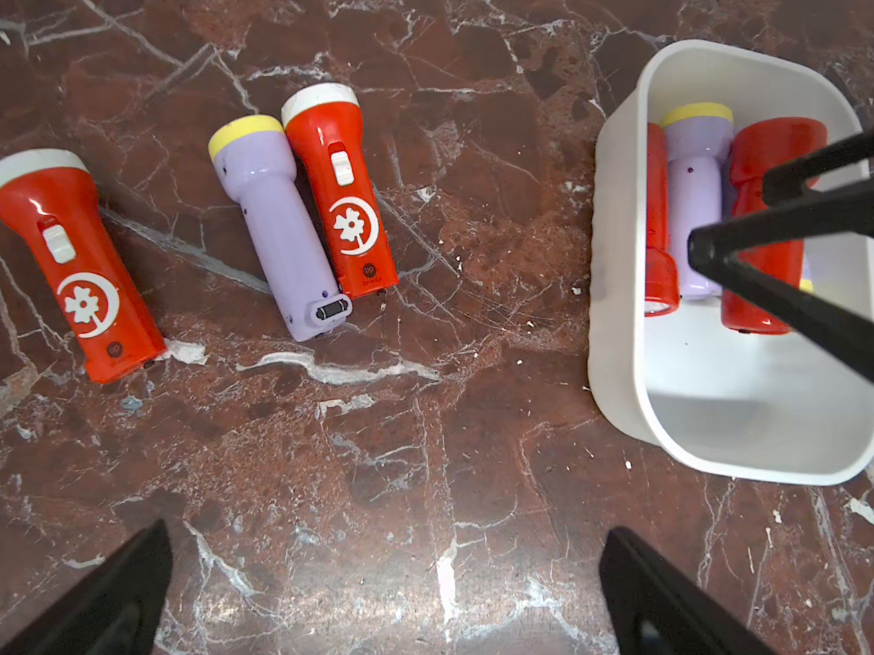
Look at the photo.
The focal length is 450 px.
### To widen the gap between the red flashlight at (43, 196) and the lavender flashlight at (251, 155) by nudging only the lavender flashlight at (251, 155), which side of the lavender flashlight at (251, 155) do you touch, left or right, in the camera's view?
[A] left [B] right
[A]

### If you push the lavender flashlight at (251, 155) sideways from its right side, as seen from the camera, does it move away from the gripper or toward the gripper?
[A] away from the gripper [B] toward the gripper
[A]

